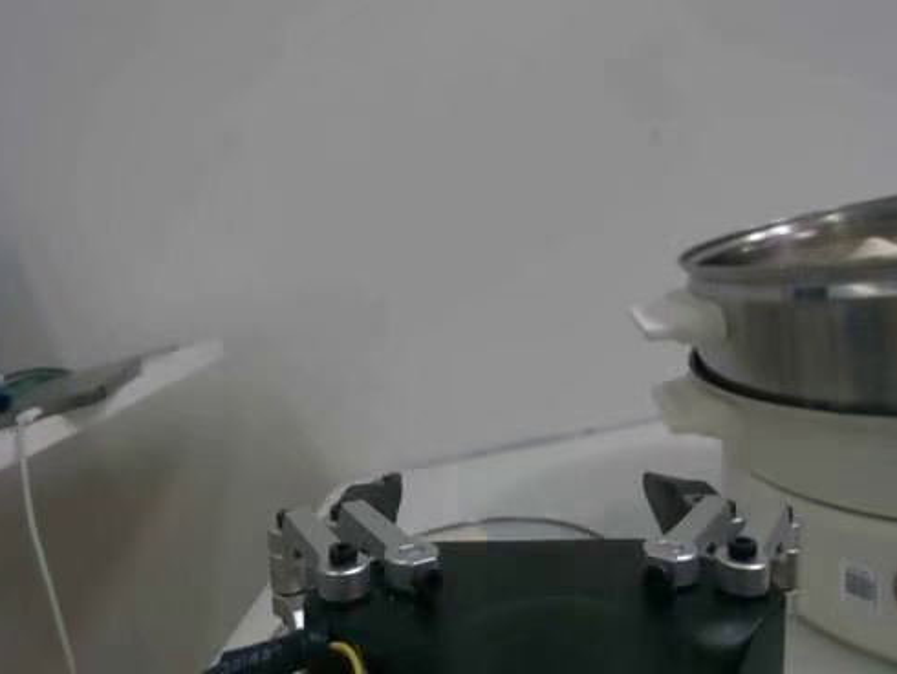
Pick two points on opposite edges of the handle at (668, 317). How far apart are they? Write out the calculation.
Physical size ≈ 5.8 cm
Edge pixels: (632, 317), (724, 317)
Apparent size = 724 - 632 = 92 px
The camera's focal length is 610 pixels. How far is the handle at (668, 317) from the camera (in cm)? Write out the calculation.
Distance from the camera = focal length · physical size / apparent size = 610 · 5.8 / 92 = 38.5 cm
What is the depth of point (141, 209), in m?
0.730
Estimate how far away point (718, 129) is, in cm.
66.3
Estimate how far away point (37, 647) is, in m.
0.874
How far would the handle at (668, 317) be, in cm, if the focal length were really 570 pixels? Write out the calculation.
Distance from the camera = focal length · physical size / apparent size = 570 · 5.8 / 92 = 35.9 cm
